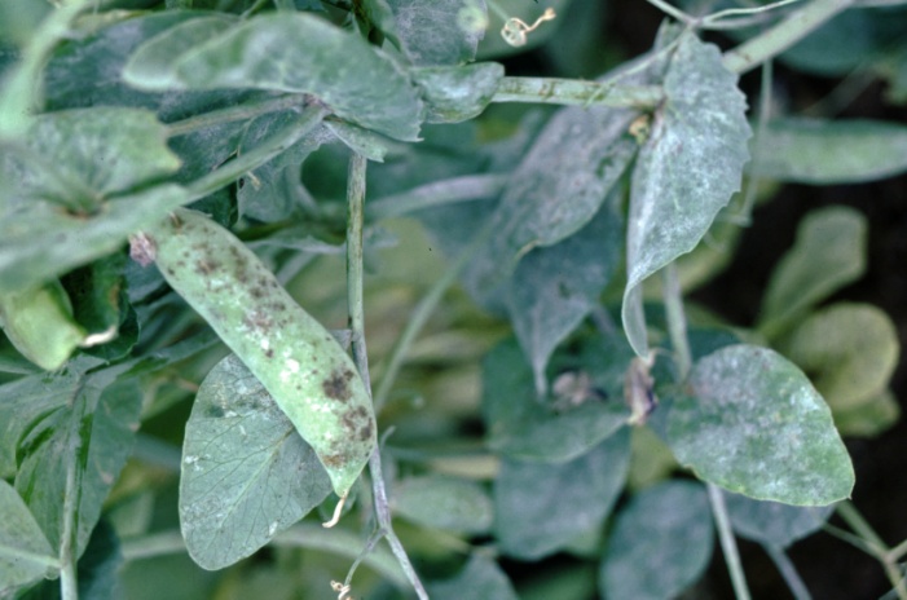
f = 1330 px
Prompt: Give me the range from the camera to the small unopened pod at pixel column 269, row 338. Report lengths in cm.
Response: 23.6 centimetres.

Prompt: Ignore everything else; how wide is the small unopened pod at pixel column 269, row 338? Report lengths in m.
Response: Probably around 0.014 metres.

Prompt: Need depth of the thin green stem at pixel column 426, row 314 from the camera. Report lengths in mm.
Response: 334 millimetres, roughly.

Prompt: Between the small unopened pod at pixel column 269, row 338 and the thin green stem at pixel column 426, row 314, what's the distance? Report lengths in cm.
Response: Close to 10.2 centimetres.

